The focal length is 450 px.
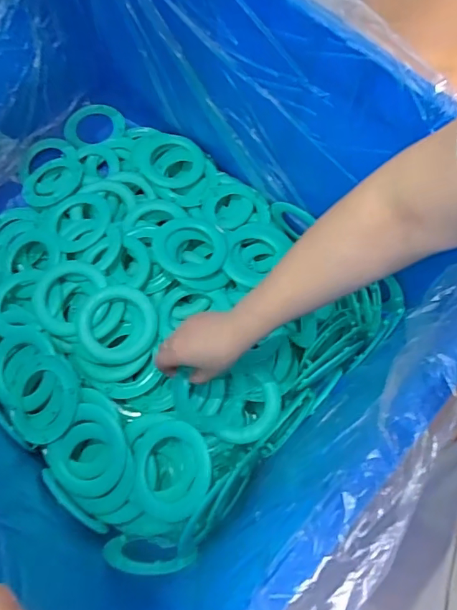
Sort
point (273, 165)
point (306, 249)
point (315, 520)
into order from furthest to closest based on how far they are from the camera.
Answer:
point (273, 165), point (306, 249), point (315, 520)

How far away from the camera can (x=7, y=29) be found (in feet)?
1.974

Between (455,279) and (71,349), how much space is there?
1.566ft

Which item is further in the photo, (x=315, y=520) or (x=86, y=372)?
(x=86, y=372)

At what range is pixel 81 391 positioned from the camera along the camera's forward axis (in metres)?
0.572

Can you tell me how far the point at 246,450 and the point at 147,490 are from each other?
0.414 feet

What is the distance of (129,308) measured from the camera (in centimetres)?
63.0

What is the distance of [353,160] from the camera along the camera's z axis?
0.511 m

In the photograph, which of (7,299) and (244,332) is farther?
(7,299)

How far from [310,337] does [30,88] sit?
0.586m

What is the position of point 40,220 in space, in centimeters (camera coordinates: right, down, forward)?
(-29.7, -13.5, 70.6)

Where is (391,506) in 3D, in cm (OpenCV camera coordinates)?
(10.2, 12.6, 29.5)

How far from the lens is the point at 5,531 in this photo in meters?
0.381

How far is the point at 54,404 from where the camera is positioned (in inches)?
22.87

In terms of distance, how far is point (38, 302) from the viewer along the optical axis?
2.052ft

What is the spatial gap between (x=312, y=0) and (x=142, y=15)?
28.7 centimetres

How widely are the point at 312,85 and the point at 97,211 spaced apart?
0.376 metres

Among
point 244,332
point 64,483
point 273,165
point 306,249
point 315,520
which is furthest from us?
point 273,165

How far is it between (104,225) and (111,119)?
253 millimetres

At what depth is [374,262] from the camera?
15.30 inches

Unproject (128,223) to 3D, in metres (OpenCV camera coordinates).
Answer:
(-0.151, -0.123, 0.678)

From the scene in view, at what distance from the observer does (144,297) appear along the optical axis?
2.053 ft

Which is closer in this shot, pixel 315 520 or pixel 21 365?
pixel 315 520
